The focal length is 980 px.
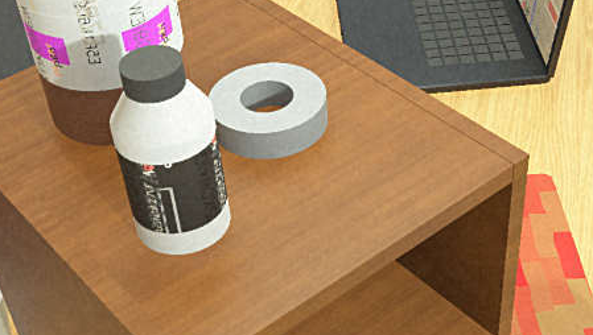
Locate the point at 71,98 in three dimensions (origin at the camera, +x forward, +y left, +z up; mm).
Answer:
(566, 128, 40)

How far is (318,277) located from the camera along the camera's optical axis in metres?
0.49

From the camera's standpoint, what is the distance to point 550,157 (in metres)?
1.02

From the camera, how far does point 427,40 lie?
3.890 feet

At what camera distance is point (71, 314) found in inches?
22.11

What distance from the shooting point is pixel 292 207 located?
0.53 meters

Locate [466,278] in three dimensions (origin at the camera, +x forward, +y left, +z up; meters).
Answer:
(0.636, -0.111, -0.073)

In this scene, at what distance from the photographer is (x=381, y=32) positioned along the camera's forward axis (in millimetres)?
1207

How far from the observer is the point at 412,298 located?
26.45 inches

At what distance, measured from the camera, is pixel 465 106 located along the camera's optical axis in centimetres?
110.0

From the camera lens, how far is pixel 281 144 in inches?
21.97
